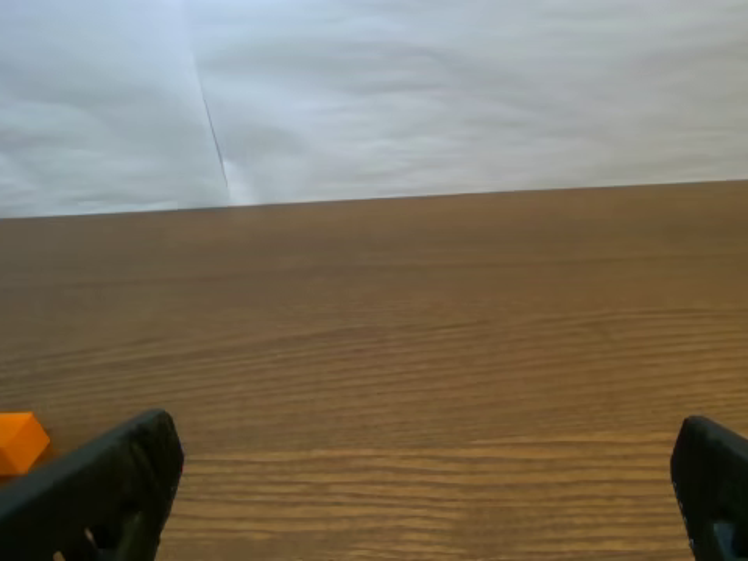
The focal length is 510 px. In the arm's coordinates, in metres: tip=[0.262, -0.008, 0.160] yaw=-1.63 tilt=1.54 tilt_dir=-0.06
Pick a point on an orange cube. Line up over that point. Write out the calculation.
Orange cube: at (7, 443)
Spot straight below the gripper: below the image
Offset right in the image ≈ -0.254 m
Offset up in the image ≈ 0.135 m
Image right, in the arm's axes = (cos(yaw), sin(yaw)) = (cos(-1.63), sin(-1.63)) = (-0.059, -0.998)
Image up, in the arm's axes = (-sin(yaw), cos(yaw)) = (0.998, -0.059)
Move = offset right × image right + offset up × image up = -0.254 × (-0.059, -0.998) + 0.135 × (0.998, -0.059) = (0.150, 0.246) m
Goal = tip + move = (0.262, -0.008) + (0.150, 0.246) = (0.412, 0.238) m
Length of the move = √(0.150² + 0.246²) = 0.288 m
Already lined up (within 0.02 m)? 0.288 ≥ 0.02, so no
